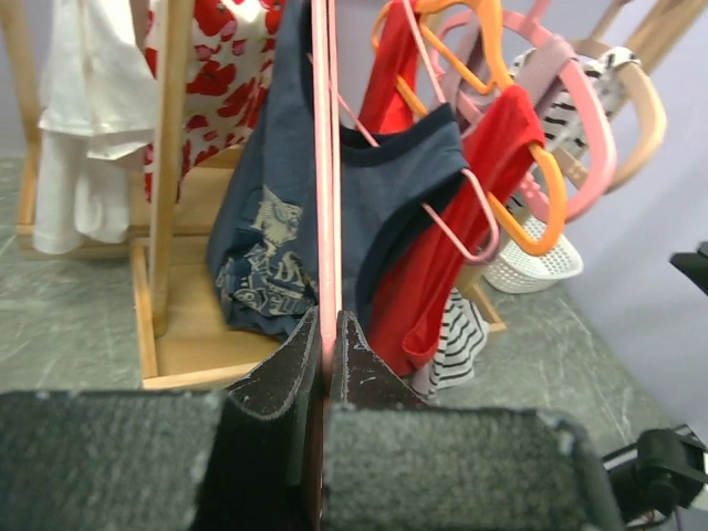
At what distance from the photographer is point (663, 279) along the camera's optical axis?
838 millimetres

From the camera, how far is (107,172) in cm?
48.6

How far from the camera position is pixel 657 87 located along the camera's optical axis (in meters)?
0.826

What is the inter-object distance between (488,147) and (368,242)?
128 mm

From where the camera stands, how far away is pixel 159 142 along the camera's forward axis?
1.173ft

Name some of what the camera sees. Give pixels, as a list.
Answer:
- bare hanger (326, 166)

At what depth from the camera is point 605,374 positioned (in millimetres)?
839

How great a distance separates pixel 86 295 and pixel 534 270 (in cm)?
87.7

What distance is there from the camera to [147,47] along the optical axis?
0.373 metres

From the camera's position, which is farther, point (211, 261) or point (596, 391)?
point (596, 391)

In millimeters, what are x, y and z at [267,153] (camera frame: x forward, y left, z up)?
(493, 97, 131)

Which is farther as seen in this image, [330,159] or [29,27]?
[29,27]

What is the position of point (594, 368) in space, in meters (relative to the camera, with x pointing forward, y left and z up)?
(0.837, -0.472, -0.196)

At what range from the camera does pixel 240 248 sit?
1.893ft

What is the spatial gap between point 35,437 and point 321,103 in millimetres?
112

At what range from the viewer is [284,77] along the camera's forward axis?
0.466 m

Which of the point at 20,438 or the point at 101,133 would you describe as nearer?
the point at 20,438

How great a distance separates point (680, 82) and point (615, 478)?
27.95 inches
